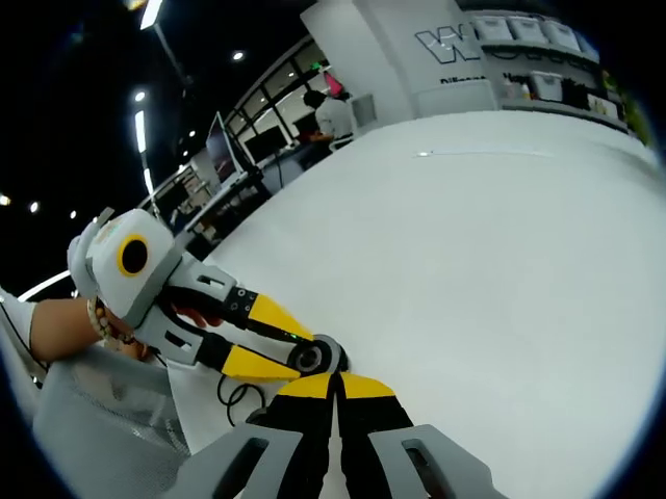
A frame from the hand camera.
Need depth of the wheel located at (309, 359) from the camera. Use millimetres. No need to be exact. 133 millimeters.
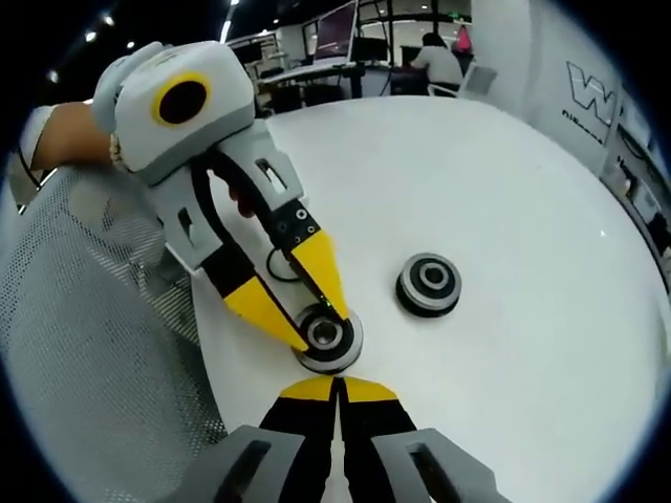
Need depth of pixel (514, 206) from the camera. Use millimetres. No need to be exact. 200 millimeters.
